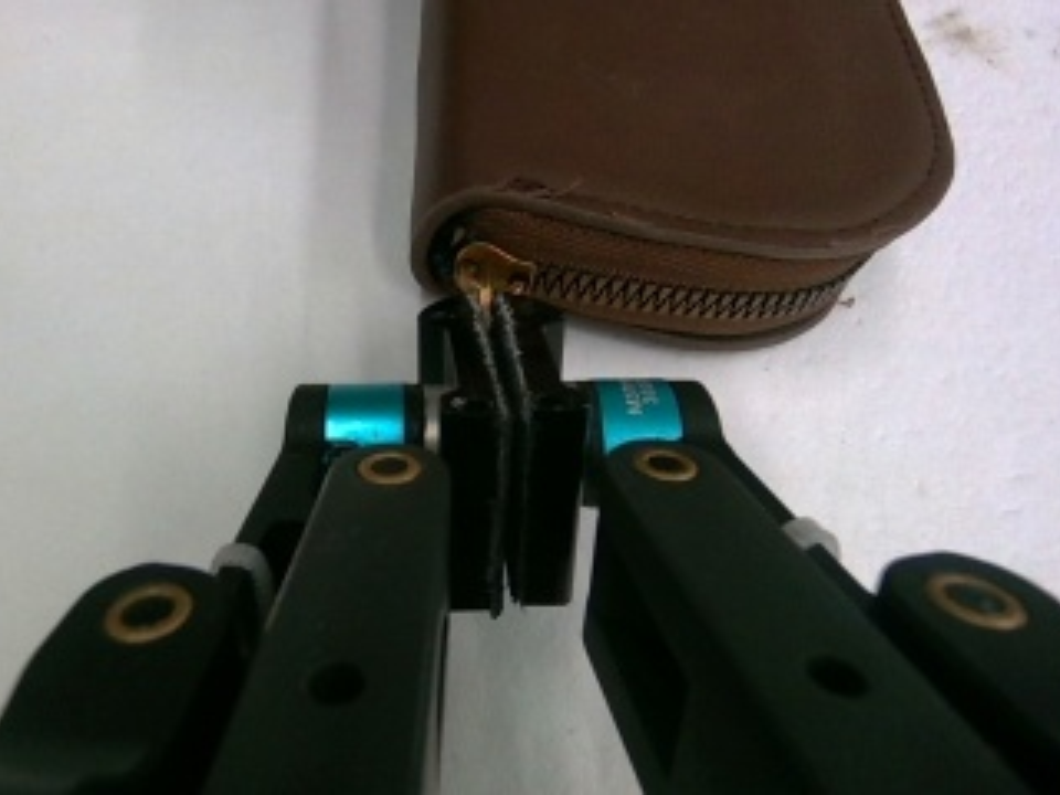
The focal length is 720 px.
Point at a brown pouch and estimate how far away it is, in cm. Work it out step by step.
Location: (677, 127)
Opposite edges: (419, 168), (952, 168)
Size in the image = 952 − 419 = 533 px
Actual size ≈ 8.2 cm
Distance from the camera = focal length × actual size ÷ size in the image = 720 × 8.2 ÷ 533 = 11.1 cm
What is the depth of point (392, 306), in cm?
11.9
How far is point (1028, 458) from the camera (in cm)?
12.0
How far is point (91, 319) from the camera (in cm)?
11.1
